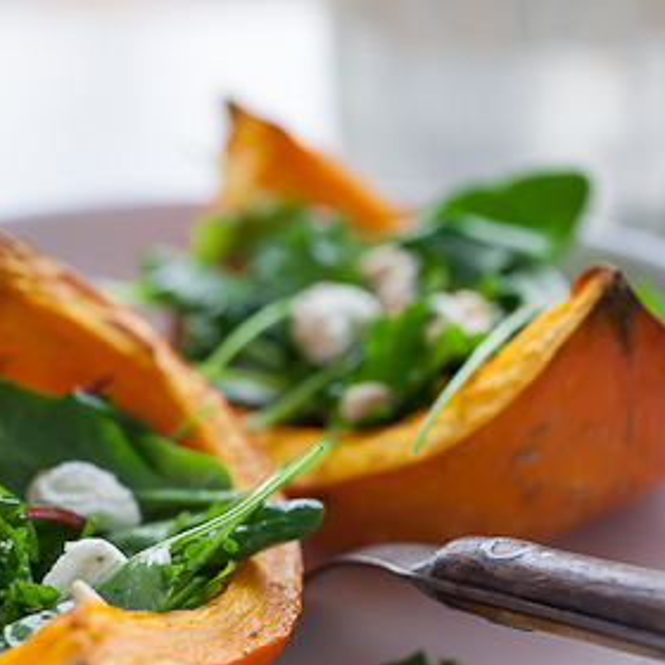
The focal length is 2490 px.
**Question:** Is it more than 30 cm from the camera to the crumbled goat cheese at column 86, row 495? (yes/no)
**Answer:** yes

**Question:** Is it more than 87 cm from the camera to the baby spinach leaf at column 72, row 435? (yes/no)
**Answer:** no

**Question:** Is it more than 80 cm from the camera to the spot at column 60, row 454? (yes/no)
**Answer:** no

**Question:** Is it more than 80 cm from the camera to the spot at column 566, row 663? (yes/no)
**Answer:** no

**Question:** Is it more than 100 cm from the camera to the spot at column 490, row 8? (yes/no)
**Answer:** no

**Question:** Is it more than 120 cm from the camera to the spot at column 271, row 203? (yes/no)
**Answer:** no

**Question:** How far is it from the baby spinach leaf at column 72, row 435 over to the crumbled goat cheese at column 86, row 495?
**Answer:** around 2.5 cm

